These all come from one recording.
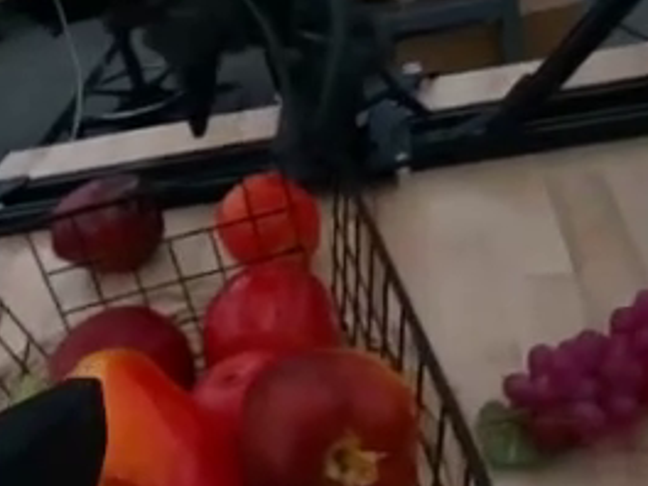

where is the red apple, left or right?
left
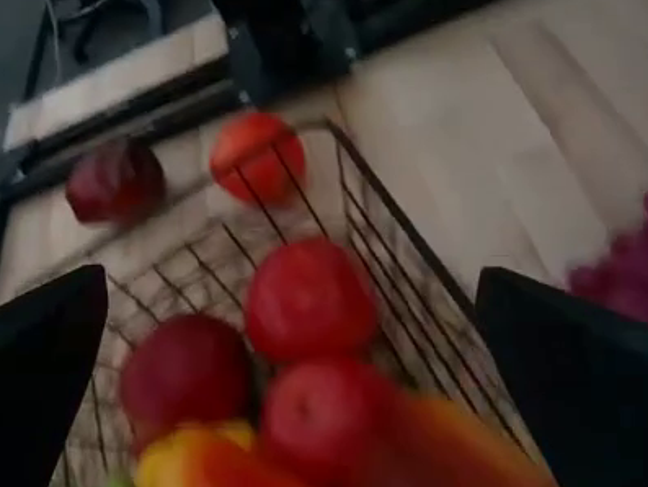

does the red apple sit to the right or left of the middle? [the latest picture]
left
